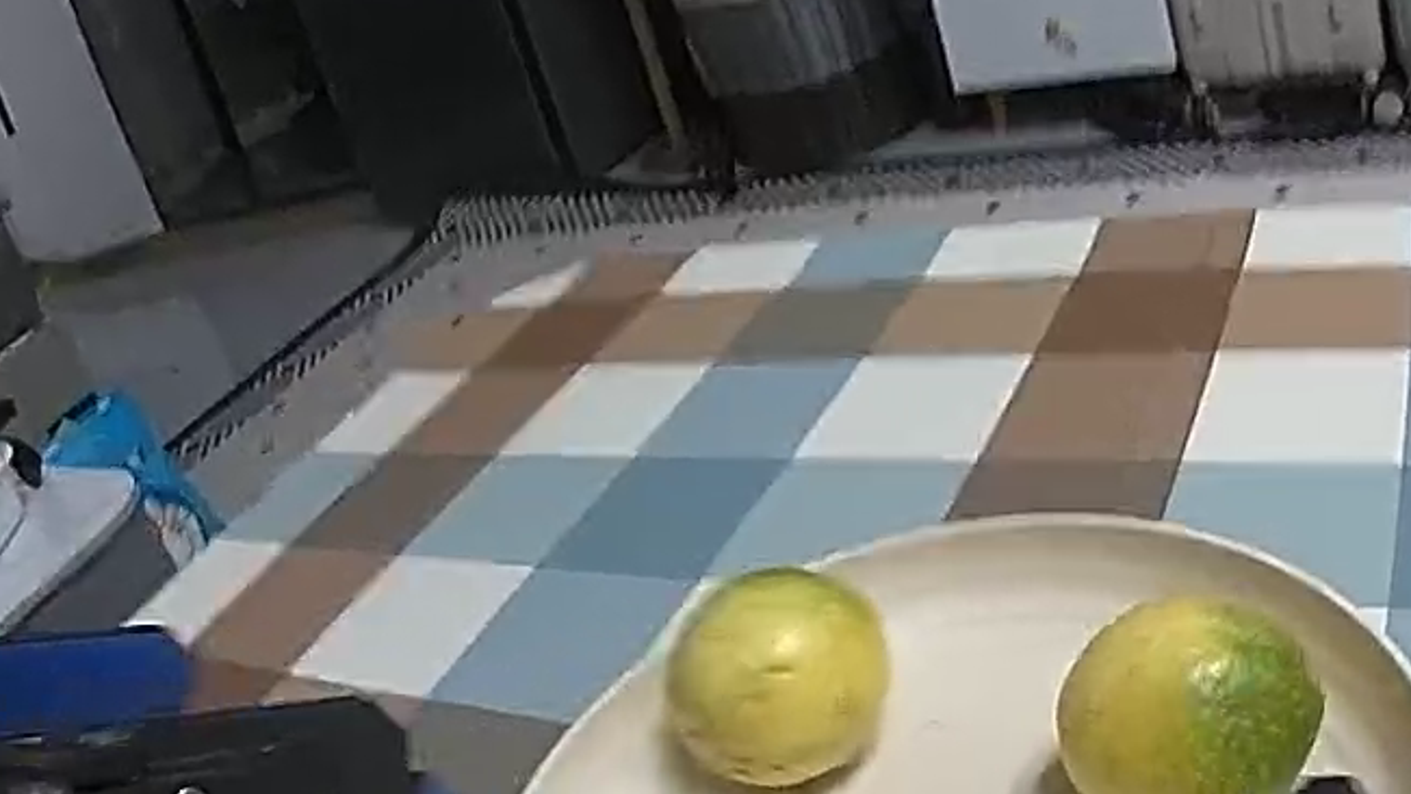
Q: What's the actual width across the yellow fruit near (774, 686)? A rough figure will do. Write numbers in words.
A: Forty-nine millimetres
